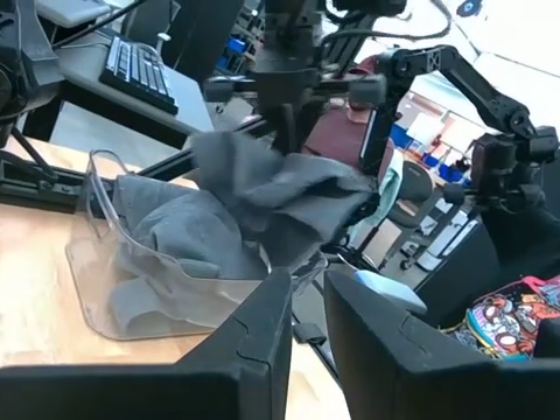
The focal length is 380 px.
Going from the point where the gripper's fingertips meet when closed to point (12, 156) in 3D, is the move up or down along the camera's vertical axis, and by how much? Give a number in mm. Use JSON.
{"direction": "up", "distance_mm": 74}

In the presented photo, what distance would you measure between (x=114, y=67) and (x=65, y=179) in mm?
374

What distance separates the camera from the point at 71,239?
37.5 centimetres

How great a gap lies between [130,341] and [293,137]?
254 mm

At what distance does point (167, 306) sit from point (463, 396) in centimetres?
29.6

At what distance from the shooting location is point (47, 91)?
1.129ft

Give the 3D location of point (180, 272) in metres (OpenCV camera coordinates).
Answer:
(-0.081, 0.050, 0.301)

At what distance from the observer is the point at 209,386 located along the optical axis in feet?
0.115

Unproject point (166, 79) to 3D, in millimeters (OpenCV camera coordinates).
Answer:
(-271, -308, 888)

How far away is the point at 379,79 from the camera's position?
35.6 centimetres

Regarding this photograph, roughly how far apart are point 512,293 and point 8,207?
871 mm

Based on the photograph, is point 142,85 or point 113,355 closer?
point 113,355

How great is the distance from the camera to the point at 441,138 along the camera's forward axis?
3.639m

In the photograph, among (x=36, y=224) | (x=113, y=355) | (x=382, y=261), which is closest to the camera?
(x=113, y=355)

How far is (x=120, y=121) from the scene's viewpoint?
712 mm

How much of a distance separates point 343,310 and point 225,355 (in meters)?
0.034

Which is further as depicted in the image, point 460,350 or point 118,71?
point 118,71

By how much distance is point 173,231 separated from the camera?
1.030 feet

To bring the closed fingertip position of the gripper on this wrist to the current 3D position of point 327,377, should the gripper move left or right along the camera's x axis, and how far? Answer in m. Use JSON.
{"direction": "right", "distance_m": 0.048}

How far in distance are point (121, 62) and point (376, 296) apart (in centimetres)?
87.1

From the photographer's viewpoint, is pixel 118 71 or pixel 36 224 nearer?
pixel 36 224

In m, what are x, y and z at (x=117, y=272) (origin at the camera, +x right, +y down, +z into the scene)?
(-0.133, 0.051, 0.302)

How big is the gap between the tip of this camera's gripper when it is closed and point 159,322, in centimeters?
27.4

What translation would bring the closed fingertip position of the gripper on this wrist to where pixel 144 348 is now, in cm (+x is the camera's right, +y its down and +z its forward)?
(-12.8, 10.3, 22.1)

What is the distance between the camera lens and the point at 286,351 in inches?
3.20

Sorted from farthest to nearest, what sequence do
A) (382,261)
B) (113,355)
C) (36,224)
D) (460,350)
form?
(382,261) → (36,224) → (113,355) → (460,350)

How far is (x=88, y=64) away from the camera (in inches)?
28.57
